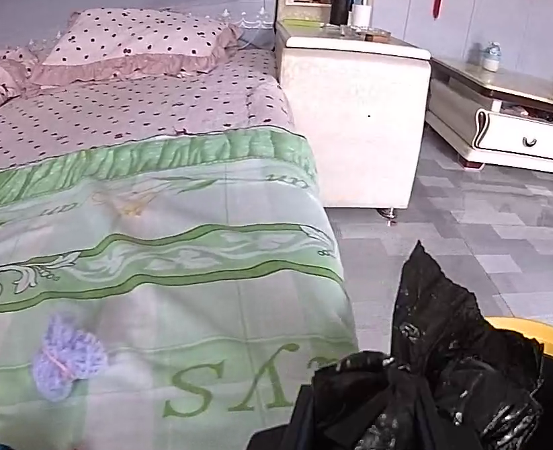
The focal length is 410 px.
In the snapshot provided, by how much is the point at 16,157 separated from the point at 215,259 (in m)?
0.725

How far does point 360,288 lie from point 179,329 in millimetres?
838

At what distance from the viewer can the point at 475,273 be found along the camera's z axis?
118.6 cm

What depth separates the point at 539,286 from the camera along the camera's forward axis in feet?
3.701

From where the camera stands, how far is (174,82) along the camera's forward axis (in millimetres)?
1339

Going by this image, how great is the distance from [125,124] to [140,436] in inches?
32.98

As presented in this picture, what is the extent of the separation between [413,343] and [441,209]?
153.3cm

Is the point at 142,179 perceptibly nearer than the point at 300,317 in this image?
No

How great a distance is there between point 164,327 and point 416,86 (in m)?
1.121

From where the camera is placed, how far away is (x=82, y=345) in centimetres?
30.4

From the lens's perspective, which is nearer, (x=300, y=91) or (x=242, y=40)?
(x=300, y=91)

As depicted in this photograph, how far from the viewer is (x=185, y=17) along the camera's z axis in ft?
5.158

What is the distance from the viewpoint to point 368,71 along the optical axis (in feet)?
3.863

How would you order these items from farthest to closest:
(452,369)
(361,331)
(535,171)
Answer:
1. (535,171)
2. (361,331)
3. (452,369)

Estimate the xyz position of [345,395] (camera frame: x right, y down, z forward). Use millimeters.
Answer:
(18, 45, 102)

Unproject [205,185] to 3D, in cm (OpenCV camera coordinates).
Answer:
(-10.3, -5.8, 59.2)

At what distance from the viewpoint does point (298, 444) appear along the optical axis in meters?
0.082

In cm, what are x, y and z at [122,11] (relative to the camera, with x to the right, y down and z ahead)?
(-72.1, -96.0, 158.5)

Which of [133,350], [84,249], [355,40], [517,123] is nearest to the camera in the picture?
[133,350]

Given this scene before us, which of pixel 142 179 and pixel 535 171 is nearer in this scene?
pixel 142 179

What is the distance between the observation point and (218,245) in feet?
1.499

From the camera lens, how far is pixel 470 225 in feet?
4.719

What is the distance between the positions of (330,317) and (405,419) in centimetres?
28.5
